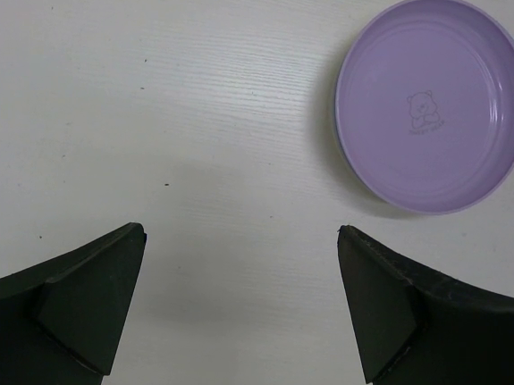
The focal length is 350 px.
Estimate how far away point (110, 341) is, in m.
0.118
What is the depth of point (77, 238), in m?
0.349
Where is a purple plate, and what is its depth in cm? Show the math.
Position in the image: (433, 101)
Edges: (390, 203), (474, 7)
Size in the image = sqrt((474 - 390)**2 + (203 - 7)**2) = 213 px
Actual size ~ 19.4 cm
Distance from the camera = focal length * actual size / size in the image = 350 * 19.4 / 213 = 31.9 cm
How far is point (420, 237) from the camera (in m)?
0.375
